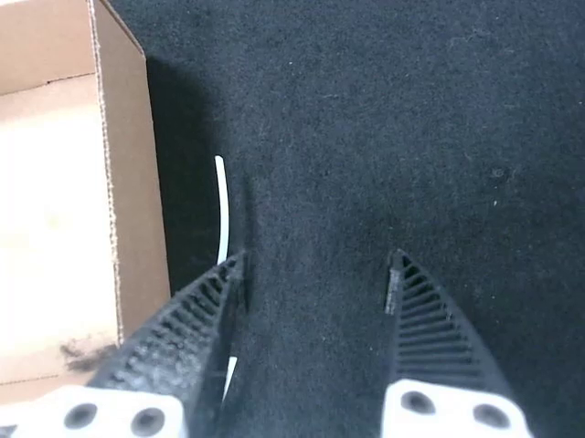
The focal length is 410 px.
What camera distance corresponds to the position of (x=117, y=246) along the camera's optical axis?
0.399 feet

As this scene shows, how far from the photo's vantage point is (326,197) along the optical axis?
7.05 inches

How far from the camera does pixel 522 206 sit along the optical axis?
170 millimetres

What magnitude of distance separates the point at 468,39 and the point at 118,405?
191 millimetres

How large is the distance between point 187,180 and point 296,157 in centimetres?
5.0

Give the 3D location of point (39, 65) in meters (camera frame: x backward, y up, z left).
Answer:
(-0.187, 0.067, 0.111)

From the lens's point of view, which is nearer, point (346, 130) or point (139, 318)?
point (139, 318)

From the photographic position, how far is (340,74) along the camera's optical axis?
0.188 metres

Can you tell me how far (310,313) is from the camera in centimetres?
17.2

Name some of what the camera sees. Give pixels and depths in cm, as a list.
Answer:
- thin white tube [223,210]: 18.3 cm

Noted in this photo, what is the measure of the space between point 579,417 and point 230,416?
0.439 feet

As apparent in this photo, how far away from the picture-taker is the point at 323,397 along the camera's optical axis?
166 millimetres

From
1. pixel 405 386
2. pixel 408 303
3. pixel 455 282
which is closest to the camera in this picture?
pixel 405 386

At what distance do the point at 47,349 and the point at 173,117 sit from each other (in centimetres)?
11.7

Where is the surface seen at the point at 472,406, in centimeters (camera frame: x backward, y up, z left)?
(-7.7, -3.6, -3.4)

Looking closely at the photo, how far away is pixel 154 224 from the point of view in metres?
0.170

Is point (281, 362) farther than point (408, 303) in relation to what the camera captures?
Yes

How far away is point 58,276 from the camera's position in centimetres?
18.5
